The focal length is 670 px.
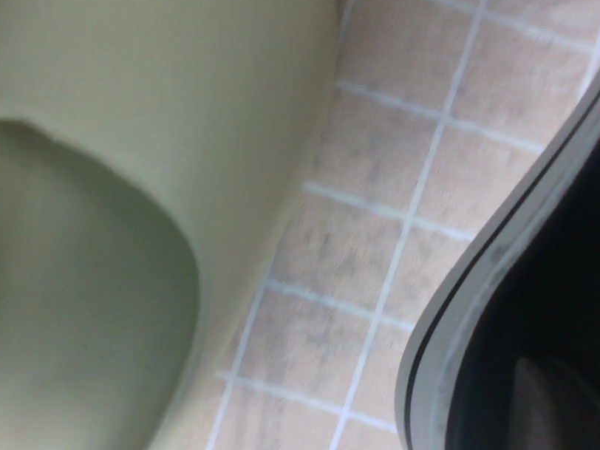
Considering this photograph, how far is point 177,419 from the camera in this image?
0.235m

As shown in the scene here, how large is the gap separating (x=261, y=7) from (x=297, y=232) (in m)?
0.089

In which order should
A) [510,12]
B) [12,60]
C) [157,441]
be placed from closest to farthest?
[12,60], [157,441], [510,12]

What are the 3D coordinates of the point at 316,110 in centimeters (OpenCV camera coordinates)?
(0.6, -4.2, 24.5)

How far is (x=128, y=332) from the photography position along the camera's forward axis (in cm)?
25.1

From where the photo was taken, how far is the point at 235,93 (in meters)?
0.208

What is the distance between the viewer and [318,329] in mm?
269

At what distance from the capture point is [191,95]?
7.78 inches

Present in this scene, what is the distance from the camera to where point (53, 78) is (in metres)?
0.183

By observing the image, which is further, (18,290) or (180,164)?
(18,290)

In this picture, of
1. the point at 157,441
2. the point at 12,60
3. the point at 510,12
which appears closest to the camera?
the point at 12,60

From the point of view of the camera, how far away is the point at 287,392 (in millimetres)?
270

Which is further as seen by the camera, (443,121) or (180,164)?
(443,121)

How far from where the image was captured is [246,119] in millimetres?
211

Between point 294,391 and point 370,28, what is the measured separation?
0.147m

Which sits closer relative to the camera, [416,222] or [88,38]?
[88,38]

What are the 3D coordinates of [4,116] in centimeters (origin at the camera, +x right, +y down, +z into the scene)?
(-8.0, -2.9, 18.3)

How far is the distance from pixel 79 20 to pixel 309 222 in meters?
0.116

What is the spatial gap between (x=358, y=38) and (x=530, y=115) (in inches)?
2.92

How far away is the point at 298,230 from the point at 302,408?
0.073 m

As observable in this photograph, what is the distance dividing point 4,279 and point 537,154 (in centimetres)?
20.6

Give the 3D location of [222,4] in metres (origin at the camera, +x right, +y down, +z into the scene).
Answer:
(-0.024, -0.067, 0.209)

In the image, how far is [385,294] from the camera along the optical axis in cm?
26.9
